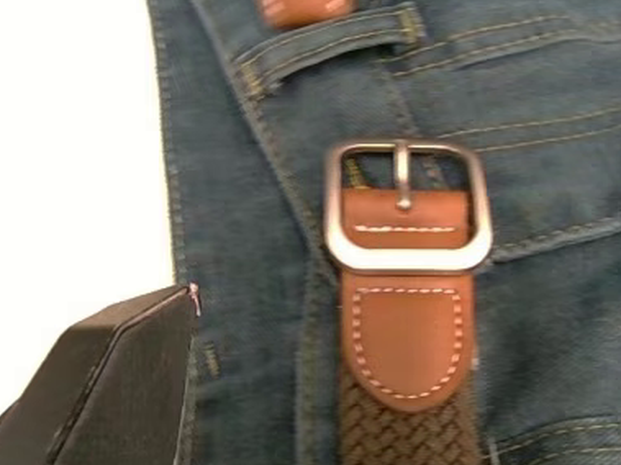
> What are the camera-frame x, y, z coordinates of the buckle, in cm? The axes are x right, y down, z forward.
(-0.6, -0.2, 14.6)
